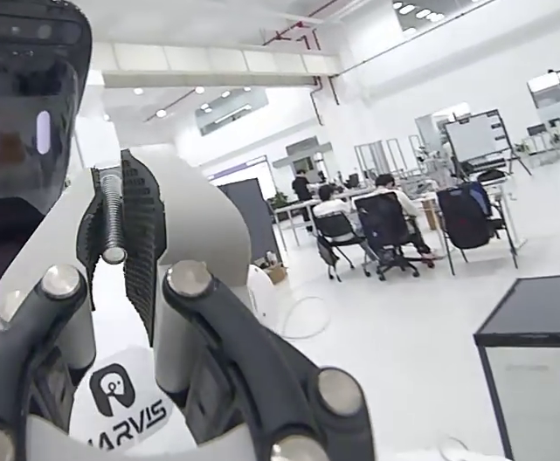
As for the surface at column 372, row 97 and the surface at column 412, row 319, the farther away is the surface at column 372, row 97.
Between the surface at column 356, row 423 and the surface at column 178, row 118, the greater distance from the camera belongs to the surface at column 178, row 118.
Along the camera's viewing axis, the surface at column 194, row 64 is 5.52 meters out.
